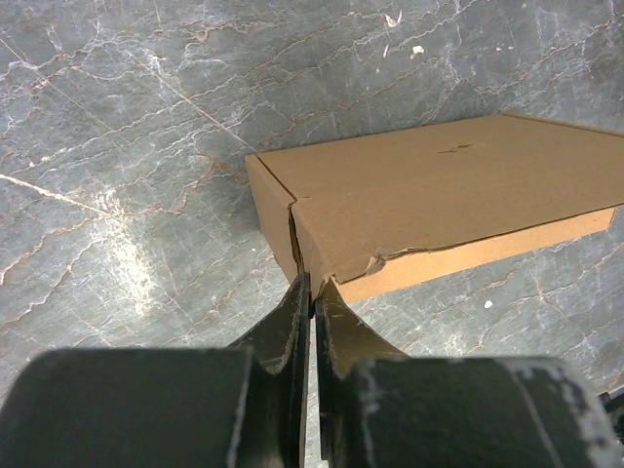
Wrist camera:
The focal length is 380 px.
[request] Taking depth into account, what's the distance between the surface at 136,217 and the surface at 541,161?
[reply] about 0.216 m
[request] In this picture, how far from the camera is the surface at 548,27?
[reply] about 0.273 m
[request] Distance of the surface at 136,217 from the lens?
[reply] about 0.218 m
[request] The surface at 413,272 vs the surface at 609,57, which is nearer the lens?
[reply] the surface at 413,272
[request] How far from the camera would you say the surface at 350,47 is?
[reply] about 0.234 m
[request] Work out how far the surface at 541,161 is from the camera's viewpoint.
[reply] about 0.183 m
